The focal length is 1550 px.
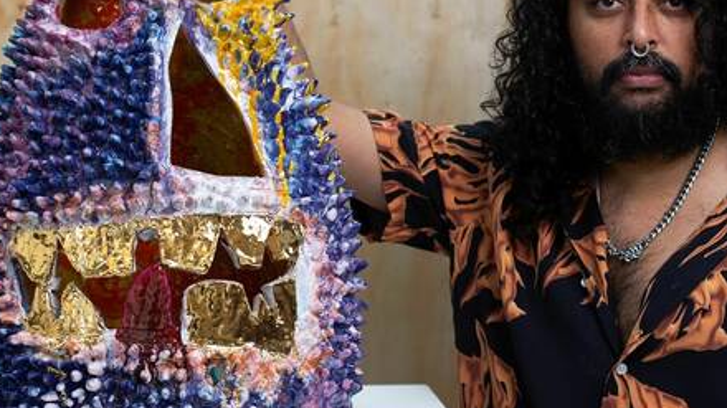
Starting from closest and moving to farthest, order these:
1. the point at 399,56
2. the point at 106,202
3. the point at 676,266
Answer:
the point at 106,202 → the point at 676,266 → the point at 399,56

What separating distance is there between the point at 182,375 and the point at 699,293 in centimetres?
66

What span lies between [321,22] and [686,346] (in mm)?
832

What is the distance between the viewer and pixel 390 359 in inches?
94.3

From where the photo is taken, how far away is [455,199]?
1.99 metres

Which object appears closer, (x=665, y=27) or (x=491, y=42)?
(x=665, y=27)

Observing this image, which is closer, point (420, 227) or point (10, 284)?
point (10, 284)

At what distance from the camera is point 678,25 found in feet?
6.18

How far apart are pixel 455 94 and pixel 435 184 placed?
15.4 inches

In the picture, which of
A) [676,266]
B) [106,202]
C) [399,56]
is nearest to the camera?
[106,202]

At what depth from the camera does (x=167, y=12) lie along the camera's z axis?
143cm

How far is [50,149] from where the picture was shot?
55.9 inches

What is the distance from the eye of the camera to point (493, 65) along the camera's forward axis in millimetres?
2223

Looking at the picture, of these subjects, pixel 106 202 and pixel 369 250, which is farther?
pixel 369 250

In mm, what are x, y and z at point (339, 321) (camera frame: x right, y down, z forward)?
(-23, 113, 1493)

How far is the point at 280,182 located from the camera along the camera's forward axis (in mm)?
1456

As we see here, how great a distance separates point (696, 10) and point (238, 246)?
0.73 m

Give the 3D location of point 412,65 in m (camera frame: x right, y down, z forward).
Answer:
(0.07, -0.21, 2.35)

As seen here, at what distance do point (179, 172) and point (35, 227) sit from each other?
144mm

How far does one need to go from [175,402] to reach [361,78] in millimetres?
1002

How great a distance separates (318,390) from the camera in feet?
4.87

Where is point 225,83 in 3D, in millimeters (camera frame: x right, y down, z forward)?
(-130, -114, 1459)

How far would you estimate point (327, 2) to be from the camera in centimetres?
233
